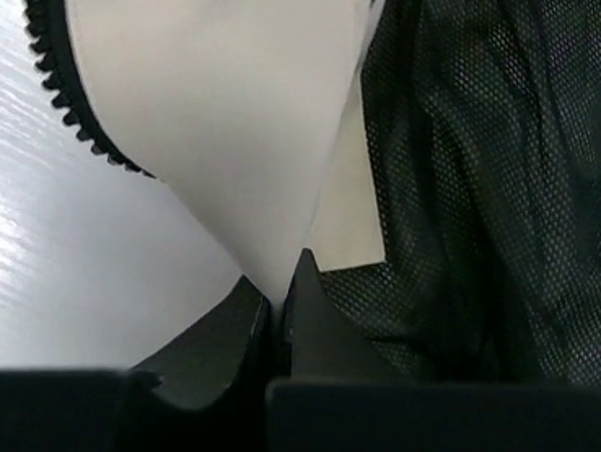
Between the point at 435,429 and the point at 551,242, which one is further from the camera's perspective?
the point at 551,242

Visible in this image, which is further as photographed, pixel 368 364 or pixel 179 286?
pixel 179 286

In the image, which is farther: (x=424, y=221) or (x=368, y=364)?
(x=424, y=221)

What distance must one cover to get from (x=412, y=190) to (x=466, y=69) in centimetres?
5.6

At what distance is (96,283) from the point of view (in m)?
0.288

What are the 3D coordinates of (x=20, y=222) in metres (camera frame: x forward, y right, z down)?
(0.274, -0.120, -0.002)

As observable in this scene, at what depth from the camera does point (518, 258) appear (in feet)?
0.867

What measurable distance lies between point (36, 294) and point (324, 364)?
23.2cm

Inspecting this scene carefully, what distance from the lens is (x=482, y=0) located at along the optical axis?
26.6cm

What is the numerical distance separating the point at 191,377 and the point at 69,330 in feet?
0.760

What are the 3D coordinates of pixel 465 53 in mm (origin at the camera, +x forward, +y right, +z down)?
(265, 70, -73)

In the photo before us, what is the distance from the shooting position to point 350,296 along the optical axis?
0.268m

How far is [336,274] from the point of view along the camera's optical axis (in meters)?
0.268

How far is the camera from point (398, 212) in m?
0.270

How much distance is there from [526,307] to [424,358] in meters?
0.048

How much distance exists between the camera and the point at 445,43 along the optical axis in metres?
0.266

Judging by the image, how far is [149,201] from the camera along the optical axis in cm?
28.7
